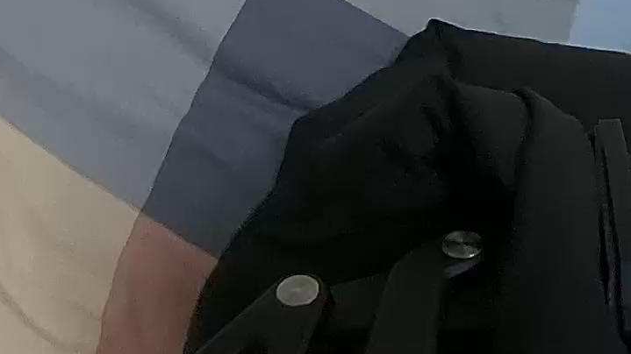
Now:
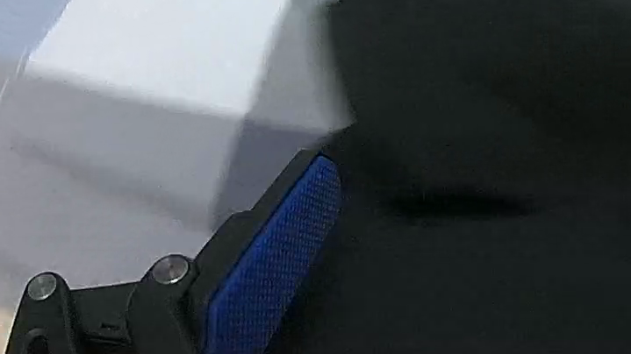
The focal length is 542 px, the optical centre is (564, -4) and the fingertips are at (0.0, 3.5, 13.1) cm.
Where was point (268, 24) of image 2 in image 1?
out of view
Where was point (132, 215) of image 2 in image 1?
[136, 29]
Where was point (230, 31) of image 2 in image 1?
out of view
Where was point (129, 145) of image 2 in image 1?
out of view
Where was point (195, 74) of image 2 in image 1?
out of view
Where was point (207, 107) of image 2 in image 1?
out of view
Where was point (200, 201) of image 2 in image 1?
[209, 35]
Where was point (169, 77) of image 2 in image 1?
out of view
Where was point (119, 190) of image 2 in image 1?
out of view
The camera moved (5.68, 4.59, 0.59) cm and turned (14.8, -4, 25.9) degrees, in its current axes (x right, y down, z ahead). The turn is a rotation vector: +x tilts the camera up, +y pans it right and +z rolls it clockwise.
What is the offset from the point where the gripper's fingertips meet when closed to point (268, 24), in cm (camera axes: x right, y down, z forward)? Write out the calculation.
Match in image 1: out of view, so can't triangulate
Depth ≈ 30.3 cm
Right of the camera ≈ -18.5 cm
Down from the camera ≈ 1.8 cm
Offset = (right, down, depth) - fingertips = (-18.5, 1.8, 30.3) - (0.0, 3.5, 13.1) = (-18.5, -1.7, 17.2) cm
Between the fingers? no
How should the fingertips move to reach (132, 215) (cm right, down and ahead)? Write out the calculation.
Match in image 1: (136, 29)
Lens distortion: too large to triangulate
Depth ≈ 19.3 cm
Right of the camera ≈ -22.0 cm
Down from the camera ≈ 11.2 cm
Offset = (right, down, depth) - fingertips = (-22.0, 11.2, 19.3) - (0.0, 3.5, 13.1) = (-22.0, 7.7, 6.2) cm
Between the fingers? no
